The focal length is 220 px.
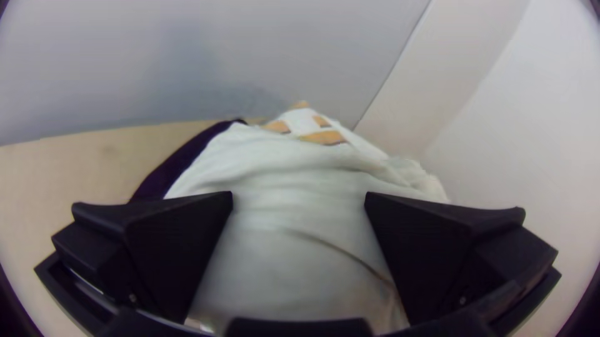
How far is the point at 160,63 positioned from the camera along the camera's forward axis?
253 mm

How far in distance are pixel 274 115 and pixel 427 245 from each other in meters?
0.421

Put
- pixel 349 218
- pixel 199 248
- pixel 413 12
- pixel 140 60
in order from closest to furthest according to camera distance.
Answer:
1. pixel 199 248
2. pixel 349 218
3. pixel 140 60
4. pixel 413 12

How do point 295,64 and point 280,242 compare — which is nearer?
point 280,242

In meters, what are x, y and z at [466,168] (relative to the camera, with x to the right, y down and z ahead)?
(0.430, 0.067, 0.432)

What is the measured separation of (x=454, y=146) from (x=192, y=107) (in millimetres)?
610

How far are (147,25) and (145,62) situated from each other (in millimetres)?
60

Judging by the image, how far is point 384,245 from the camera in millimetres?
84

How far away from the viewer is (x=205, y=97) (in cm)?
34.2

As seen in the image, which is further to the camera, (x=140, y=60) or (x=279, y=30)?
(x=279, y=30)

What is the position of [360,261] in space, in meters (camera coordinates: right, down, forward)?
(0.028, 0.055, 0.087)

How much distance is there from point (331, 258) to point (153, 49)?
322 millimetres

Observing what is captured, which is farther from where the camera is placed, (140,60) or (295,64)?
(295,64)

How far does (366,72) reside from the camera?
0.469 m

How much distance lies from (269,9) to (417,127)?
1.579ft

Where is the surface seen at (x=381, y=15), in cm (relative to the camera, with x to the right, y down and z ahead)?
(16.0, -25.2, 34.8)

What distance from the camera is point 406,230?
0.069 m

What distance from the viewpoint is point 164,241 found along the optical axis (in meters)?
0.052

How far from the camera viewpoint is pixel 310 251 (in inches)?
3.45

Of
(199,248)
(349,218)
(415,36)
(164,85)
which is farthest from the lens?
(415,36)

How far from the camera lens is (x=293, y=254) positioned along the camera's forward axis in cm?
8.6

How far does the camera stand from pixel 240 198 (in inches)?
4.11

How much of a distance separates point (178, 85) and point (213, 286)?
12.43 inches
